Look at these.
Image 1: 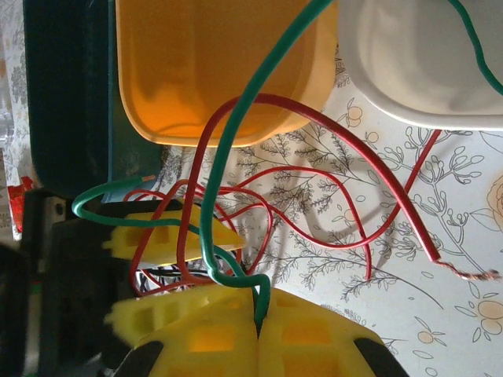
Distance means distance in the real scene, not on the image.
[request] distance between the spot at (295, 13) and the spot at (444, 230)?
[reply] ~17.4 centimeters
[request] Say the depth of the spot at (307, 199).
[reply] ~23.0 centimeters
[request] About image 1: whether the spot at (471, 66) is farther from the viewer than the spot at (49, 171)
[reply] no
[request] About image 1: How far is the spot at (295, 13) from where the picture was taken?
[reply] ~21.4 centimeters
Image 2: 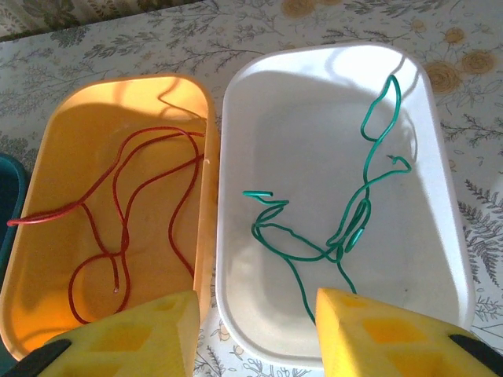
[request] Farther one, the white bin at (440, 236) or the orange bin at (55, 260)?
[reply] the orange bin
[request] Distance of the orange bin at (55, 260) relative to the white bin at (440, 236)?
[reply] ~32.2 centimeters
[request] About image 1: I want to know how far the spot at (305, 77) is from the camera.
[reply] ~15.1 centimeters
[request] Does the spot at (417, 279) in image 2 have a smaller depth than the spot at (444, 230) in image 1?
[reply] no
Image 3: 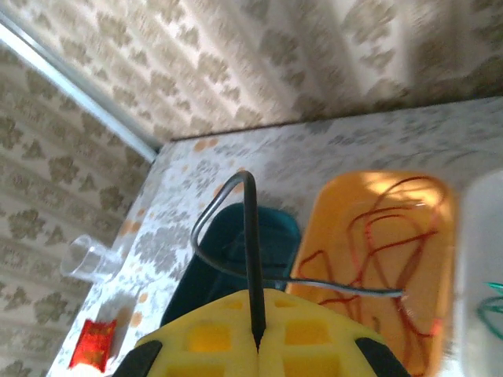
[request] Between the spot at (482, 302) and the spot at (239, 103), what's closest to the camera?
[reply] the spot at (482, 302)
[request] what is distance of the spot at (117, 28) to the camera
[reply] ~55.6 centimeters
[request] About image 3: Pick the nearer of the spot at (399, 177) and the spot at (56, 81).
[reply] the spot at (399, 177)
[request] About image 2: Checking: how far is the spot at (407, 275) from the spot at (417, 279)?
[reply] ~0.7 centimeters
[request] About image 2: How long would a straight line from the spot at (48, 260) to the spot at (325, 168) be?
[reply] ~26.5 centimeters
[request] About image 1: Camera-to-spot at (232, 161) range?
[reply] ~26.6 centimeters
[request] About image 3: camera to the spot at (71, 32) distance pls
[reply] ~59.7 centimeters
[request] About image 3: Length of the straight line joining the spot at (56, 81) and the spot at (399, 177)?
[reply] ~73.3 centimeters
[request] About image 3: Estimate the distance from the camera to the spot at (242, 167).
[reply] ~63.0 centimeters
